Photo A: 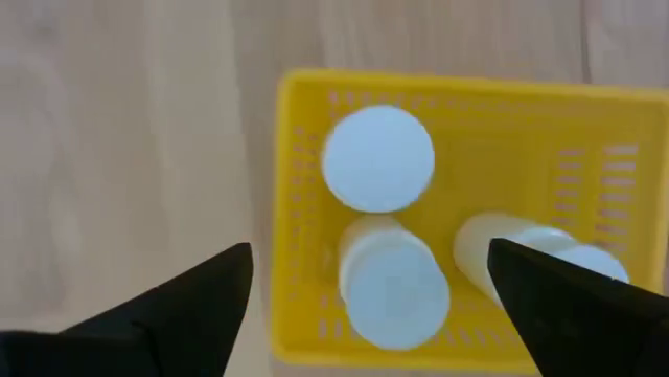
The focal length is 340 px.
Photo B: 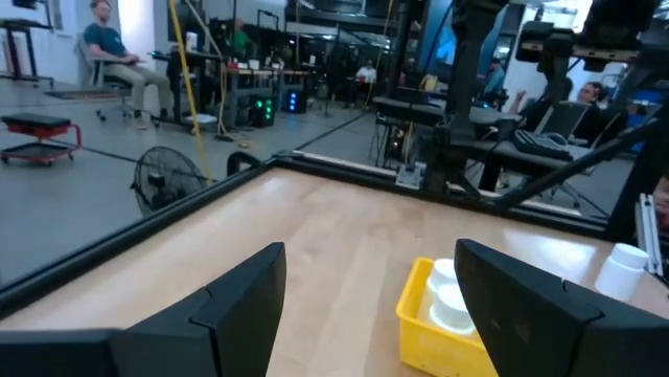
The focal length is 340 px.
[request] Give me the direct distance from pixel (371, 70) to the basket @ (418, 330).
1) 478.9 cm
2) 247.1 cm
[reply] 1
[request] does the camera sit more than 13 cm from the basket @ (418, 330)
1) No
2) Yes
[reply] 2
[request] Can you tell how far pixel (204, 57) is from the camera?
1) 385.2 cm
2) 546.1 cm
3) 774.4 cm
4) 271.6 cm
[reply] 1
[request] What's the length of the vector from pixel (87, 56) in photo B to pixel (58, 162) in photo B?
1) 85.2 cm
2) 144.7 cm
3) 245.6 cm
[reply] 2
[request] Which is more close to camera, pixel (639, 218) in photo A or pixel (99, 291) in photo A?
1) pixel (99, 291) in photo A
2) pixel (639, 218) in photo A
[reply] 2
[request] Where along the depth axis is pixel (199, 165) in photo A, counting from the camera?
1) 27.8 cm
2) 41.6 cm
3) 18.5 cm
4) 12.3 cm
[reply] 3
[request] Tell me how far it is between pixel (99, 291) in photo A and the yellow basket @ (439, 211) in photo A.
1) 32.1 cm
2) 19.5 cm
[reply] 2
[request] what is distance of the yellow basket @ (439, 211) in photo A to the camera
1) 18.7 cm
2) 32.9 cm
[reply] 1
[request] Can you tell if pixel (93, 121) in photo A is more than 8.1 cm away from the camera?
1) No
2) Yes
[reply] 2
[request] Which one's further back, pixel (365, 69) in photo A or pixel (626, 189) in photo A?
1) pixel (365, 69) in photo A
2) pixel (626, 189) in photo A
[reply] 1
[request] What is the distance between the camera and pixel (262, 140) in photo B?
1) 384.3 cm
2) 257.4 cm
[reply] 1
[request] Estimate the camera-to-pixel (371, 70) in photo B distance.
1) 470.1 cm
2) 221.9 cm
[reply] 1
